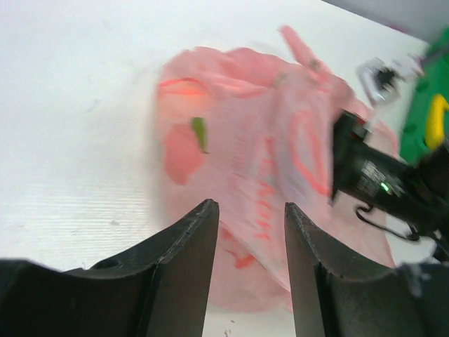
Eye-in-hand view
- How much more must the gripper move forward for its fingers to be level with the bag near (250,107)?
A. 15.9 cm
B. 67.5 cm
C. 7.7 cm
D. 32.8 cm
- A
